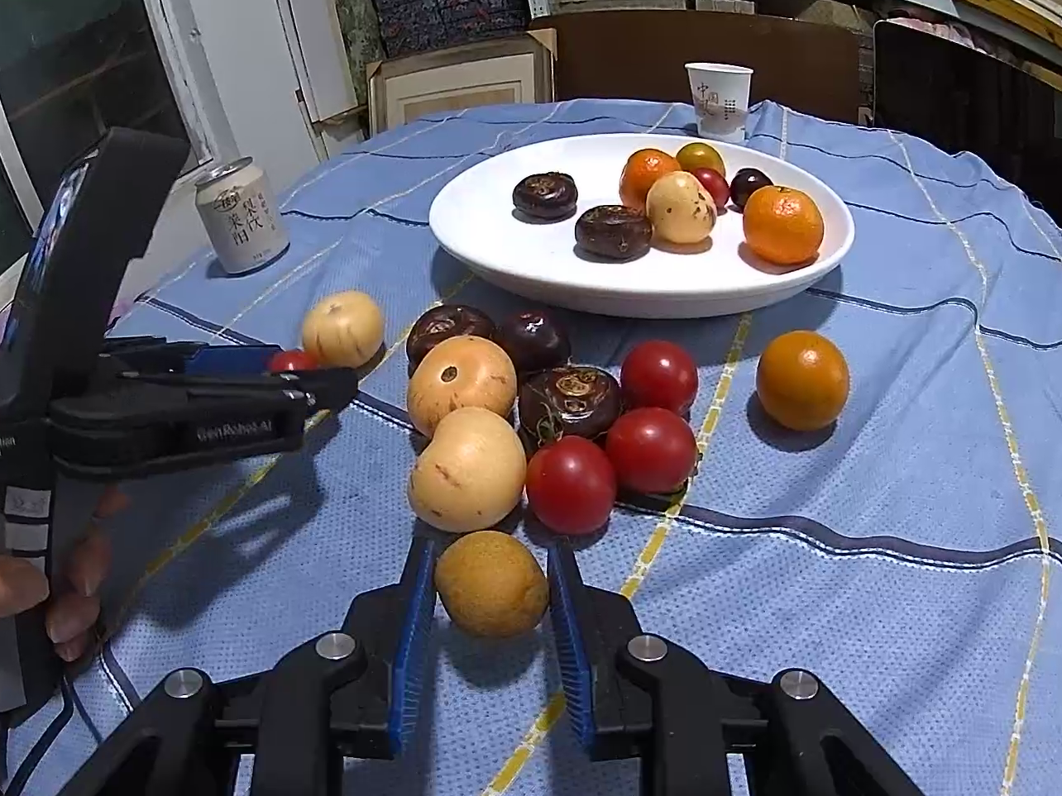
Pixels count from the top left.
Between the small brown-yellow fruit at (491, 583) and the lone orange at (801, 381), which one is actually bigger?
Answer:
the lone orange
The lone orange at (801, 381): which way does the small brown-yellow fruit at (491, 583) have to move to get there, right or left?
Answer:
right
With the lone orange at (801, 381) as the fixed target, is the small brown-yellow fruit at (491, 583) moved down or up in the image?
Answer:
up
